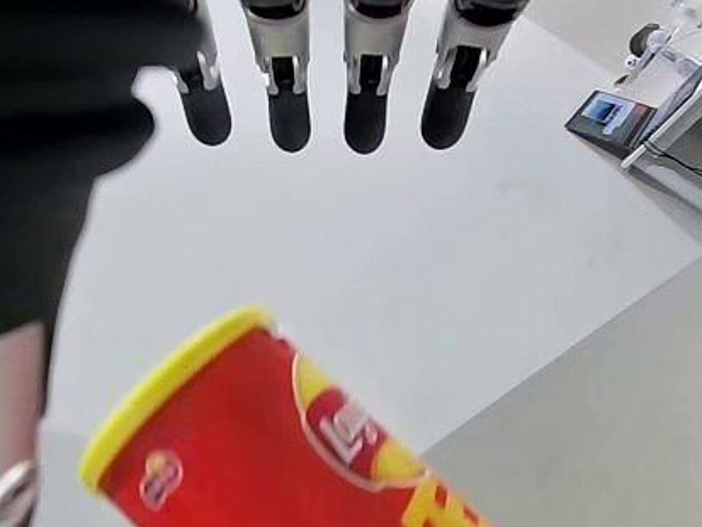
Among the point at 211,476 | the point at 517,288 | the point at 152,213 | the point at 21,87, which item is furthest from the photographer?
the point at 517,288

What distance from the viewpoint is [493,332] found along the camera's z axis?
98.4 centimetres

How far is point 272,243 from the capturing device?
859 millimetres

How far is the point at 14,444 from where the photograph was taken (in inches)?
2.59

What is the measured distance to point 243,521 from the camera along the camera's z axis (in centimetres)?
14.2

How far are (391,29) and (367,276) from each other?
779mm

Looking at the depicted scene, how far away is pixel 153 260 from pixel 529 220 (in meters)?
0.84

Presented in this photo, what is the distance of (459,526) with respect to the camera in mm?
155

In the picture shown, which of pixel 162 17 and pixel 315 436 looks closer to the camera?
pixel 162 17

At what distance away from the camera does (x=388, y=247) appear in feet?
3.21

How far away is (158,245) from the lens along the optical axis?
2.510 feet

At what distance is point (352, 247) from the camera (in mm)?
938

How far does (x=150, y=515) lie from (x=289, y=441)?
1.64 inches

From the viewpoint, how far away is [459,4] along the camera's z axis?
0.12 meters

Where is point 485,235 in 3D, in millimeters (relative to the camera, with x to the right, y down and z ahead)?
(279, -59, 1133)

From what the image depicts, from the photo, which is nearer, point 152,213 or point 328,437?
point 328,437

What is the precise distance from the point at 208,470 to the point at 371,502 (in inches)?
1.76

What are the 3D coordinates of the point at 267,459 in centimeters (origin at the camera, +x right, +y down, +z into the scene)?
(-2.3, 5.3, 14.6)

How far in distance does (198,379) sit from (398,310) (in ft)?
2.53

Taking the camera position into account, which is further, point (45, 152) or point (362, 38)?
point (362, 38)

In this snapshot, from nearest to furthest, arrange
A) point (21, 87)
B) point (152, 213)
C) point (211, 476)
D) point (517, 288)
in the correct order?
point (21, 87)
point (211, 476)
point (152, 213)
point (517, 288)

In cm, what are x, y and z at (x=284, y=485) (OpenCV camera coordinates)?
(-1.8, 5.9, 14.5)

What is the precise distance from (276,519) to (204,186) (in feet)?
2.52
